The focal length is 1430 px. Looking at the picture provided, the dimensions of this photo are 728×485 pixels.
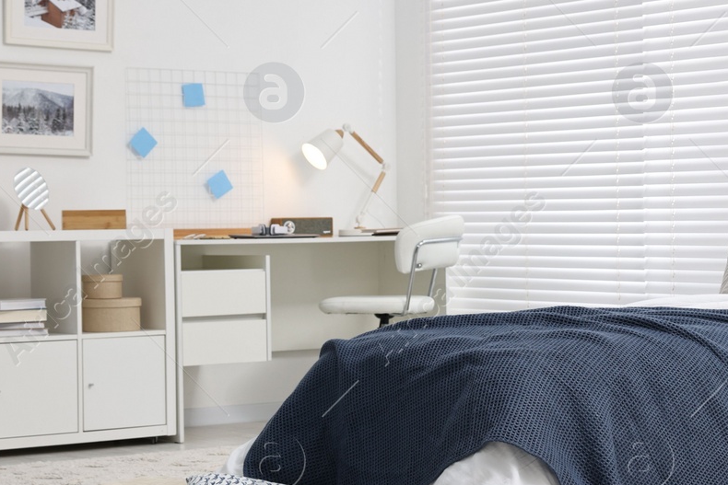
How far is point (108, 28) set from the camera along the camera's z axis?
5965 millimetres

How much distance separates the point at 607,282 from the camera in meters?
5.84

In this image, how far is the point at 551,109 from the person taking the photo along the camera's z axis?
613 cm

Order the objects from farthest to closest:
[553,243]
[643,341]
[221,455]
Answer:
1. [553,243]
2. [221,455]
3. [643,341]

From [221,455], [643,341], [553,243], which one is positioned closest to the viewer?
[643,341]

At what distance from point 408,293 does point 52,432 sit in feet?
4.62

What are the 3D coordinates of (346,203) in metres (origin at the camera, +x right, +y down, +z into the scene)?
(-0.08, -0.18, 6.60)

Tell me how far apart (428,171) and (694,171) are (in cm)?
156

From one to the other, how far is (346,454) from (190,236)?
2425 mm

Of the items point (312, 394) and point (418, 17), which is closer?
point (312, 394)

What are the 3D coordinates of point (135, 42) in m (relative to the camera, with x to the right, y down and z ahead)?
(-0.95, -0.83, 6.05)

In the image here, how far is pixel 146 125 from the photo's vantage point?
6.05 meters

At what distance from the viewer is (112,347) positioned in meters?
5.45

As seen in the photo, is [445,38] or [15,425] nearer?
[15,425]

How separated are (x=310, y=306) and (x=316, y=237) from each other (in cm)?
63

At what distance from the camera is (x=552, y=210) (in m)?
6.12

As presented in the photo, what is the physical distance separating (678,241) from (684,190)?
20 centimetres

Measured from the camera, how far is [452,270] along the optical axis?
6.57m

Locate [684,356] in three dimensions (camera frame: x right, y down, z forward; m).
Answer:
(0.78, 0.28, 3.44)

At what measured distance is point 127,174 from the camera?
19.7ft

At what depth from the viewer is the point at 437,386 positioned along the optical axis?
334 centimetres

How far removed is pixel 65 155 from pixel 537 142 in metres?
1.98

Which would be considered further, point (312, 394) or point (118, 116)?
point (118, 116)
